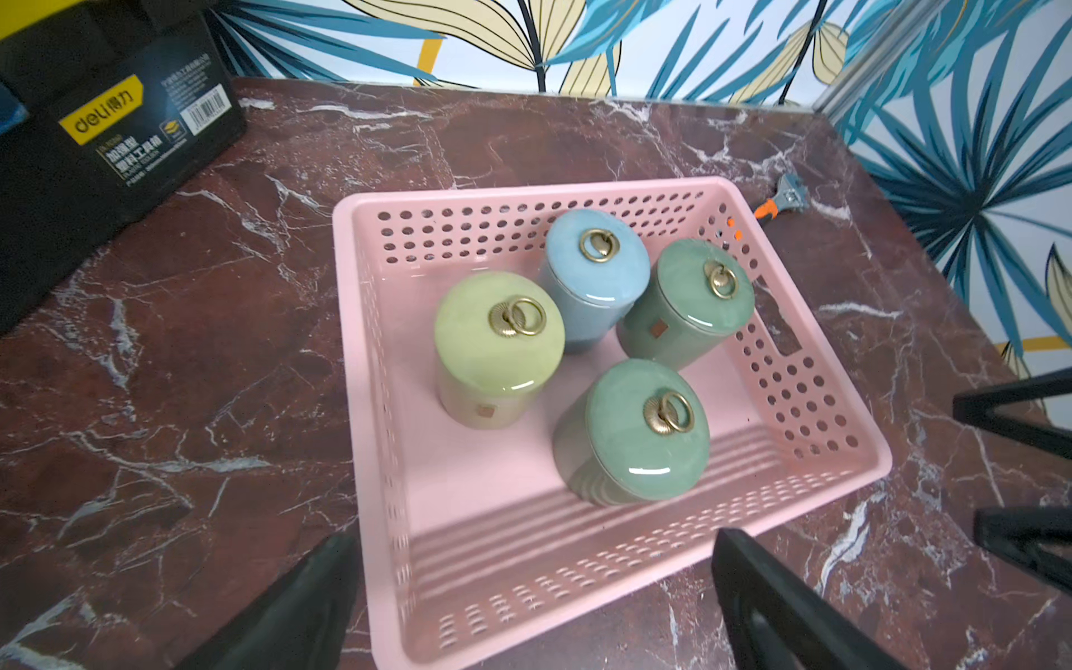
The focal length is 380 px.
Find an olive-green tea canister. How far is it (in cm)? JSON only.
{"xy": [500, 333], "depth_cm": 21.6}
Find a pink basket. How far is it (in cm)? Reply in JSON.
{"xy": [493, 556], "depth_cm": 25.3}
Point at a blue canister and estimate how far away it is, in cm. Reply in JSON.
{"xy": [597, 266], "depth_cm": 25.6}
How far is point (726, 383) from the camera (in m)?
0.355
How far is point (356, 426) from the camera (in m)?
0.193
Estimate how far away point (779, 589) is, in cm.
7.2
